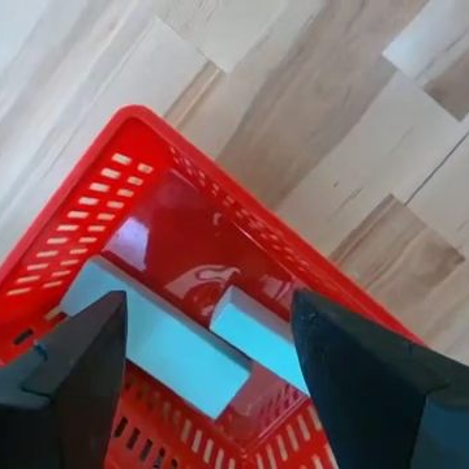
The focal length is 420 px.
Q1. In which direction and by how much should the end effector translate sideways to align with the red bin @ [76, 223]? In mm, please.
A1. From here, 50 millimetres left.

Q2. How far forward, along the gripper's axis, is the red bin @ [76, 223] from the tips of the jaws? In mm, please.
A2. Roughly 65 millimetres ahead of the tips.

